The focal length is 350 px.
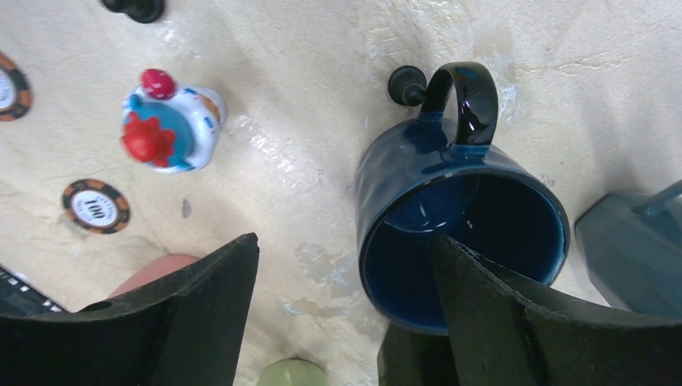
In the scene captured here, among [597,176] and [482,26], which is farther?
[597,176]

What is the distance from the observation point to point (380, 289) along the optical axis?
16.5cm

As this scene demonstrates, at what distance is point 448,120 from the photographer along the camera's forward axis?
18.0 cm

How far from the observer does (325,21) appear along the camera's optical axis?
17.8 cm

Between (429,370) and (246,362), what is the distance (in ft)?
0.55

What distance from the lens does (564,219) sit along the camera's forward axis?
0.14 meters

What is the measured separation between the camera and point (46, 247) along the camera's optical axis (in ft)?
0.78

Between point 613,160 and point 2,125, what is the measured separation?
369mm

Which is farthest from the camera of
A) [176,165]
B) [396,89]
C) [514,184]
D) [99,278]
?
[99,278]

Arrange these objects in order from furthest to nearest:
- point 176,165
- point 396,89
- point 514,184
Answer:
point 396,89 → point 514,184 → point 176,165

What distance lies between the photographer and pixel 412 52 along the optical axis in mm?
187

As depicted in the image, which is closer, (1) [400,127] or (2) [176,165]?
(2) [176,165]

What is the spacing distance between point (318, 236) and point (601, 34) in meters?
0.20

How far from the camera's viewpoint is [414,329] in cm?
16.4

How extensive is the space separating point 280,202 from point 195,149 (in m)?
0.08

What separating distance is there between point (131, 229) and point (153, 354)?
192 millimetres

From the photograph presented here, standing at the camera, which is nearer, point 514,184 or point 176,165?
point 176,165

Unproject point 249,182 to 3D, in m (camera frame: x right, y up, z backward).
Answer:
(-0.062, 0.009, -0.220)

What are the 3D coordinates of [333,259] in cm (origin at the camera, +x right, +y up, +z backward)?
(-1.0, -4.4, -25.1)

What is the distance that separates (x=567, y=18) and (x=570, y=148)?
0.08 m

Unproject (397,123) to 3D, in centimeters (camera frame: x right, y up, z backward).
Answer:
(2.9, 4.4, -20.5)

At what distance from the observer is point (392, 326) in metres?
0.26

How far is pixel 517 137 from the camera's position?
213mm
